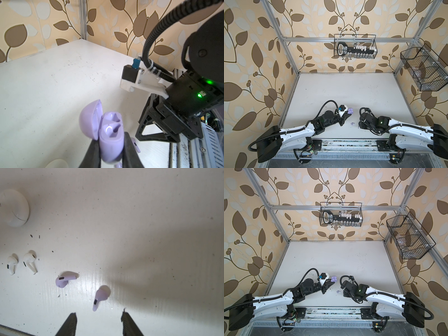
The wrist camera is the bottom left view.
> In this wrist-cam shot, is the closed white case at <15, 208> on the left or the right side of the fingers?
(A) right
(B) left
B
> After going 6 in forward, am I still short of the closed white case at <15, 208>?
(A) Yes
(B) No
B
